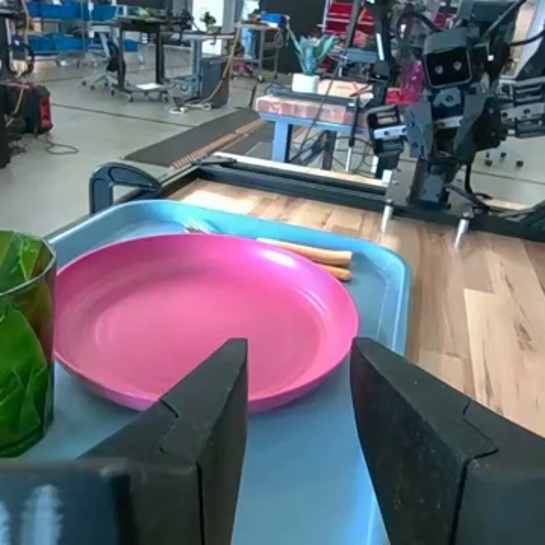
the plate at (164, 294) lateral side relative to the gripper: Left
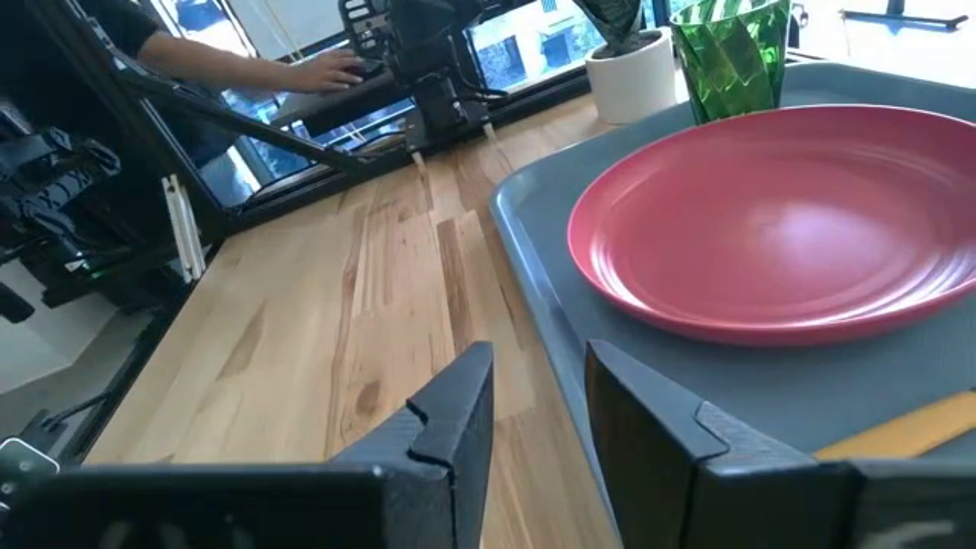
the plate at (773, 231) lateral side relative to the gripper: Right
